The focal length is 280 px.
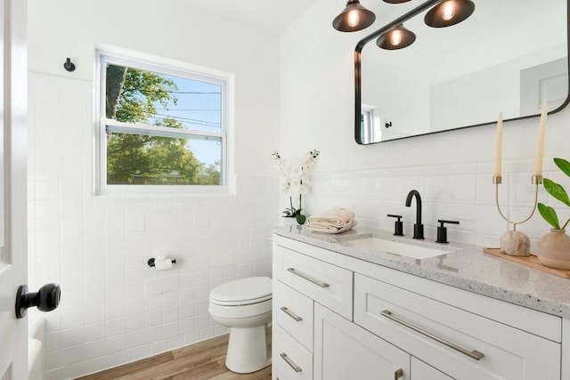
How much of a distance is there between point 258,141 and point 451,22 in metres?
1.55

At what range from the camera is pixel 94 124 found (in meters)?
1.84

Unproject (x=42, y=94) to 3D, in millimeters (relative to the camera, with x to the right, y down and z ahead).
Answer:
(-1414, -555, 1610)

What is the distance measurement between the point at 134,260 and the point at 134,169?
25.2 inches

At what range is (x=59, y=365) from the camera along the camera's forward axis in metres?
1.67

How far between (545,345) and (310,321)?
87cm

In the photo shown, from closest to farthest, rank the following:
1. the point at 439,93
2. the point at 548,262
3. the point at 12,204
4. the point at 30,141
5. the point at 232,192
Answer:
the point at 12,204 → the point at 548,262 → the point at 439,93 → the point at 30,141 → the point at 232,192

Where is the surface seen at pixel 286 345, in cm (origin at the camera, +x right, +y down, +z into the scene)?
(1, 83, 146)

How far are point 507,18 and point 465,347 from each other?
1238 mm

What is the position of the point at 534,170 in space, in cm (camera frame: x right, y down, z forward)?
(85, -7, 94)

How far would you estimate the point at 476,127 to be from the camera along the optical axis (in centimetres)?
119

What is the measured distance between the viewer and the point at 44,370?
1627 millimetres

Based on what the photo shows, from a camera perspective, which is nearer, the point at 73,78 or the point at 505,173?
the point at 505,173

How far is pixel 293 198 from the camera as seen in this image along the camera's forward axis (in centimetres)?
228

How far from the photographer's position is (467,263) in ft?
2.87

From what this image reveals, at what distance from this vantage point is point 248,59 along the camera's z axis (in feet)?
7.74

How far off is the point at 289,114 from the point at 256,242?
1.15 m

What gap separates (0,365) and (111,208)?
149 cm

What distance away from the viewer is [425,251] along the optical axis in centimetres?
121

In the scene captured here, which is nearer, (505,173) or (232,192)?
(505,173)

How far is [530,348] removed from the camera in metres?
0.62

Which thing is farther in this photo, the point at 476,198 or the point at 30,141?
the point at 30,141

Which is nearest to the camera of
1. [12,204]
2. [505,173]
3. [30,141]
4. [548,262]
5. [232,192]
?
[12,204]
